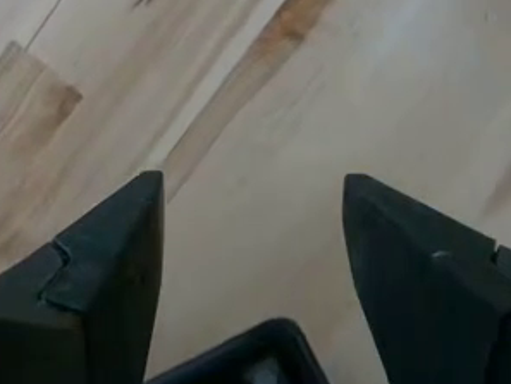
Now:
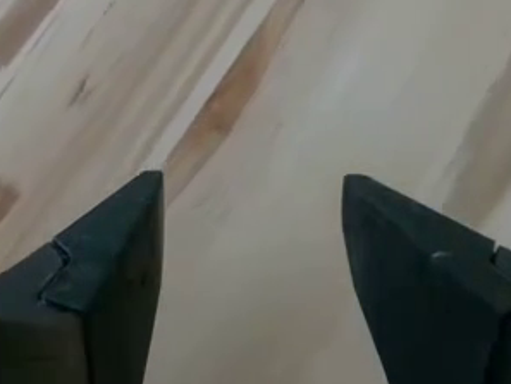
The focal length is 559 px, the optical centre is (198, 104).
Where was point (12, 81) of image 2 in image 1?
out of view
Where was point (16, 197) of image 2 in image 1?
[79, 97]
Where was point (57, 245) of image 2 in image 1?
on the gripper
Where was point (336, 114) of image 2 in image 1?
[419, 27]
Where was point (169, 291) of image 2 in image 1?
[233, 200]
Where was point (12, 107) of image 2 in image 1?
[75, 6]
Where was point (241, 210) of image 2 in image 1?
[311, 123]
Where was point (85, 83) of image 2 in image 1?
out of view
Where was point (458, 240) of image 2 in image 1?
on the gripper
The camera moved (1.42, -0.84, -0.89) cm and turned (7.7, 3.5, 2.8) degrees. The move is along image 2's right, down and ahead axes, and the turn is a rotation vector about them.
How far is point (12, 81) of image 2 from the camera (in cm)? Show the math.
Match in image 1: out of view, so can't triangulate
Depth ≈ 25.7 cm
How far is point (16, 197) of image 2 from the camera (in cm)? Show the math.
Match in image 1: (79, 97)
Lens distortion: small
With the camera's turn undone = (79, 97) rotated by (-7.7, -3.5, -2.8) degrees = (43, 180)
Shift in x = 43 - 16 = 27 px
Pixels from centre = 43 - 198 = -155 px
Depth = (focal length * move right - pixels from centre * move ahead) / shift = (559 * 1.42 - (-155) * (-0.89)) / 27 = (793.78 - 137.95) / 27 = 655.83 / 27 = 24.3 cm
